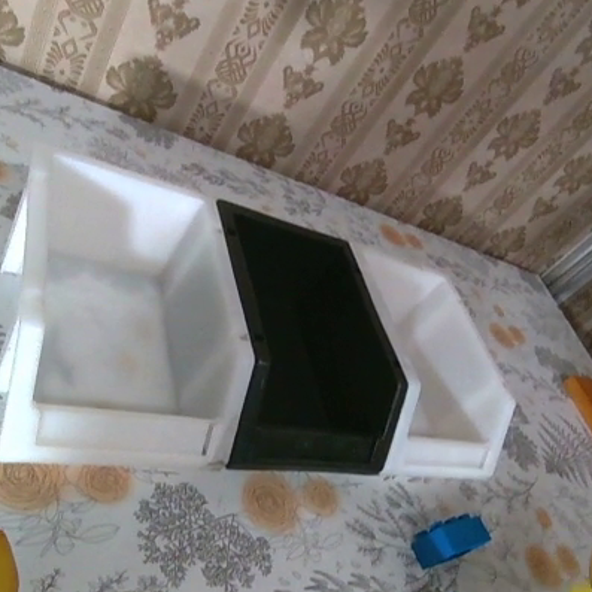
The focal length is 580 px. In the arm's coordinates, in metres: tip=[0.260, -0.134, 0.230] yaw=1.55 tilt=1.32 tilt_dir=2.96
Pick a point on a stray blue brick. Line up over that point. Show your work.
Stray blue brick: at (454, 537)
Where the gripper would land: below the picture
Offset right in the picture ≈ 0.238 m
Offset up in the picture ≈ 0.152 m
Picture right, in the arm's axes = (cos(yaw), sin(yaw)) = (cos(1.55), sin(1.55)) = (0.021, 1.000)
Picture up, in the arm's axes = (-sin(yaw), cos(yaw)) = (-1.000, 0.021)
Move = offset right × picture right + offset up × picture up = 0.238 × (0.021, 1.000) + 0.152 × (-1.000, 0.021) = (-0.147, 0.241) m
New position = tip + move = (0.260, -0.134) + (-0.147, 0.241) = (0.113, 0.107) m
Distance to move = √((-0.147)² + 0.241²) = 0.282 m
Already lined up (within 0.02 m)? 0.282 ≥ 0.02, so no
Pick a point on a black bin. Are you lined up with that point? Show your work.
Black bin: at (327, 380)
Where the gripper would land: below the picture
Offset right in the picture ≈ 0.147 m
Offset up in the picture ≈ 0.261 m
Picture right, in the arm's axes = (cos(yaw), sin(yaw)) = (cos(1.55), sin(1.55)) = (0.021, 1.000)
Picture up, in the arm's axes = (-sin(yaw), cos(yaw)) = (-1.000, 0.021)
Move = offset right × picture right + offset up × picture up = 0.147 × (0.021, 1.000) + 0.261 × (-1.000, 0.021) = (-0.258, 0.152) m
New position = tip + move = (0.260, -0.134) + (-0.258, 0.152) = (0.002, 0.018) m
Distance to move = √((-0.258)² + 0.152²) = 0.299 m
Lined up (within 0.02 m)? 0.299 ≥ 0.02, so no
